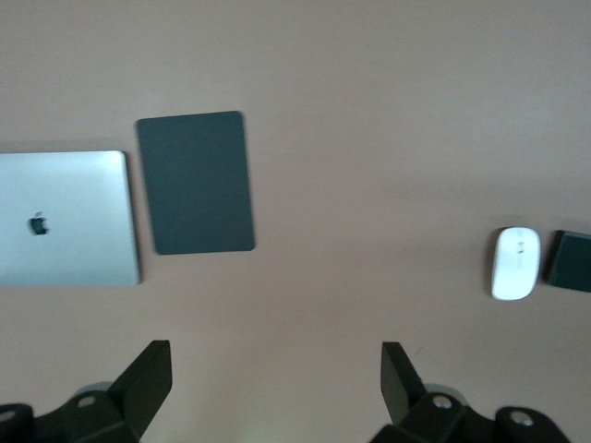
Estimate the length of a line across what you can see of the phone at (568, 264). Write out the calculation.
Actual size ≈ 8.4 cm
Edge pixels: (565, 288), (573, 233)
Size in pixels = √((573 − 565)² + (288 − 233)²) = 56 px
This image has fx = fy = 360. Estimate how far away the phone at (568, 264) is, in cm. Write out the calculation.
Depth = focal length × actual size ÷ size in pixels = 360 × 8.4 ÷ 56 = 54.0 cm
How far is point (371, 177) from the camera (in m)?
0.524
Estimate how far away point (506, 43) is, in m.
0.477
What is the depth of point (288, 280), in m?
0.562
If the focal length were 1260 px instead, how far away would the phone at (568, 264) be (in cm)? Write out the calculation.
Depth = focal length × actual size ÷ size in pixels = 1260 × 8.4 ÷ 56 = 189.0 cm
